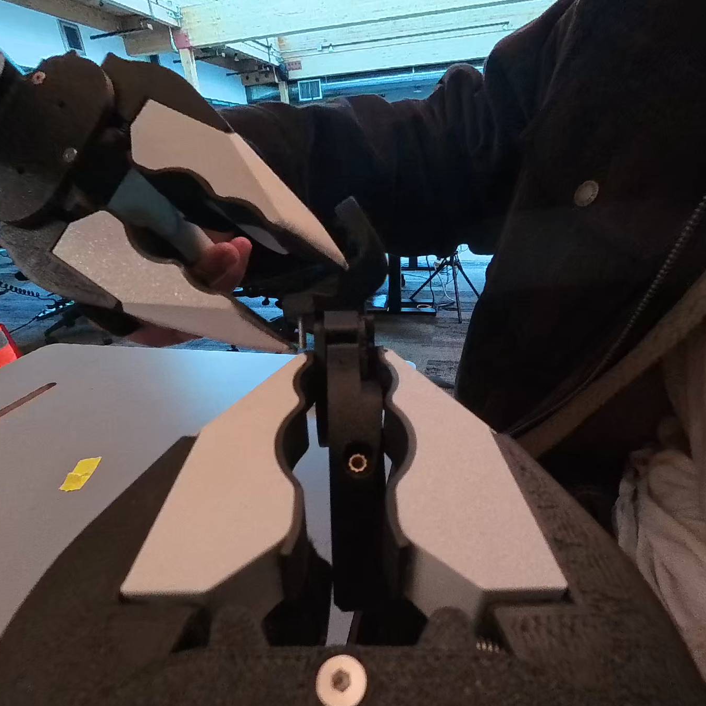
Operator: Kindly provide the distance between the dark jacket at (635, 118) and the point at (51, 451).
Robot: 66.3 centimetres
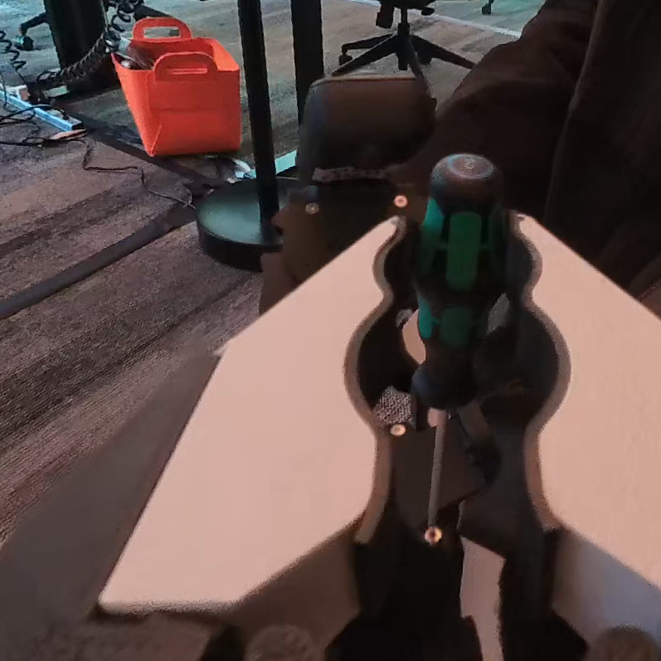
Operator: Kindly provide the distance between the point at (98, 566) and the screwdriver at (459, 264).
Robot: 8.8 centimetres
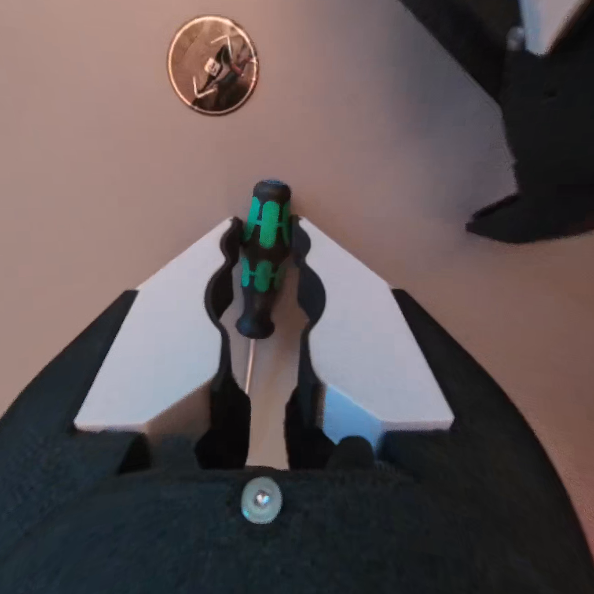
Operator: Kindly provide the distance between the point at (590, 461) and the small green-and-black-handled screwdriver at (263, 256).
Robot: 22.8 centimetres
